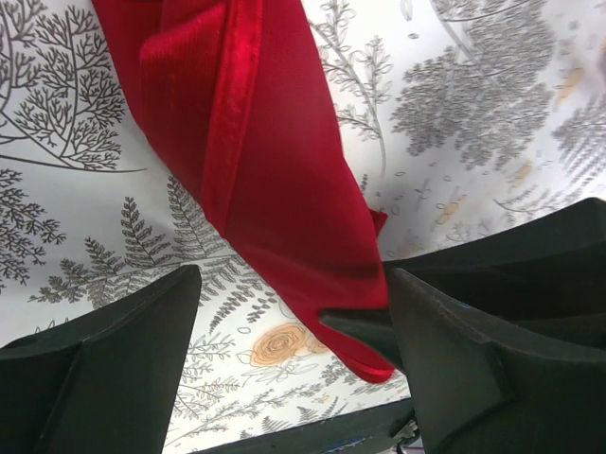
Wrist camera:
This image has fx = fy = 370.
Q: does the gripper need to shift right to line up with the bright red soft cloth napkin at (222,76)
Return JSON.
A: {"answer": false}
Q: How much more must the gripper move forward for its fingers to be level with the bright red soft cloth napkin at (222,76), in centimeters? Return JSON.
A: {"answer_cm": 1.4}
